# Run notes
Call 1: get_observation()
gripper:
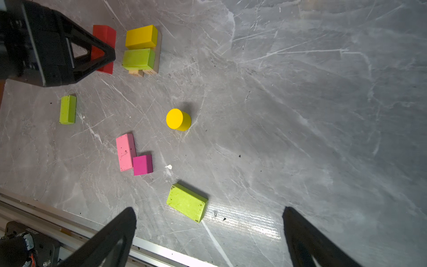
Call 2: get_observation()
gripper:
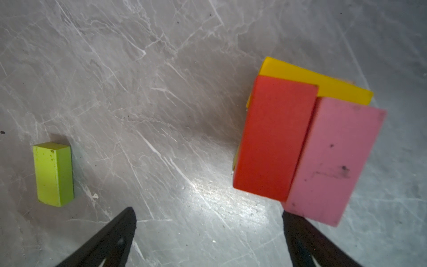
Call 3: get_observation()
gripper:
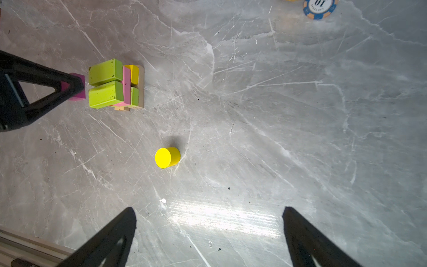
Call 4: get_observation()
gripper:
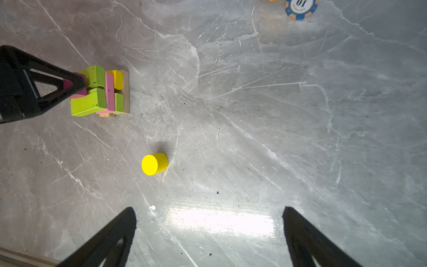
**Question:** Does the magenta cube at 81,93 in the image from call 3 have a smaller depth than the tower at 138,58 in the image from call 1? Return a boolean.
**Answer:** true

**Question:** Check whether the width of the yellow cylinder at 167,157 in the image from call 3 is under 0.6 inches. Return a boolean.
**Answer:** false

